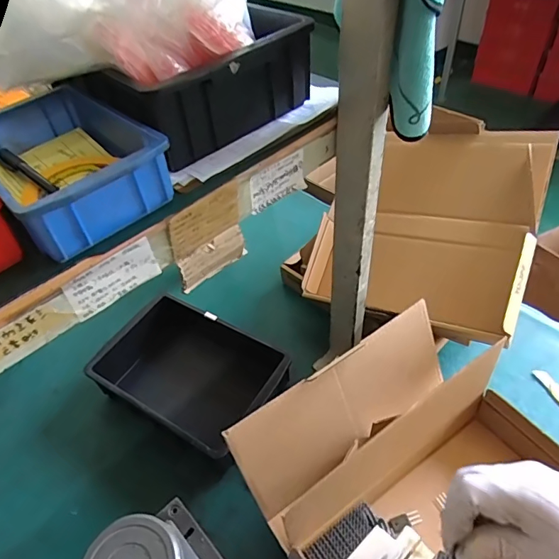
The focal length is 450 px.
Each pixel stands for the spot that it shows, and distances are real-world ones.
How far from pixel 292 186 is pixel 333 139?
0.073 meters

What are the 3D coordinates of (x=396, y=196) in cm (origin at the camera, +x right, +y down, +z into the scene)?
(21.8, -15.3, 83.4)

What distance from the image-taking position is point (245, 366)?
32.80 inches

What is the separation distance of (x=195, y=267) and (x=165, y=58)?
0.193 m

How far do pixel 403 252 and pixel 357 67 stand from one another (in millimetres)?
402

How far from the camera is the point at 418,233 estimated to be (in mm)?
790

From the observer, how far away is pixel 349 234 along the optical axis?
0.603 metres

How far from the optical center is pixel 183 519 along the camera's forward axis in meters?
0.460

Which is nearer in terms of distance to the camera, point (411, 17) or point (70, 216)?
point (70, 216)

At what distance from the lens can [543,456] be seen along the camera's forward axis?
1.902 feet

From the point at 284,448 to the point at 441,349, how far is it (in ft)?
1.169

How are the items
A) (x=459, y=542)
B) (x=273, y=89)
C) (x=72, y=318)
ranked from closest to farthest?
(x=459, y=542), (x=72, y=318), (x=273, y=89)

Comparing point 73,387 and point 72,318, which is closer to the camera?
point 72,318

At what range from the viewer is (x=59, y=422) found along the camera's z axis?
753 mm

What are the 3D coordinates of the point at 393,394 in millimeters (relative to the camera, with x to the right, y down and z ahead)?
(159, 161, 626)

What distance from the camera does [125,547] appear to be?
0.333 metres

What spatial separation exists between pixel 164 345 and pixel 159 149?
0.512 meters

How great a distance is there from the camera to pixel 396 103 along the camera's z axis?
1.467 feet

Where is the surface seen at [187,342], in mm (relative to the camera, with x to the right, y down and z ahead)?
(-170, 116, 820)

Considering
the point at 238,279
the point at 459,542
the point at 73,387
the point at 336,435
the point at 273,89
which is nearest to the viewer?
the point at 459,542

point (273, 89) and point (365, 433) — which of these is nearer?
point (273, 89)

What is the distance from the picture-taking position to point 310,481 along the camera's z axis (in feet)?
1.922

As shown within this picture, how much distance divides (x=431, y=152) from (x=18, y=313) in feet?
2.404
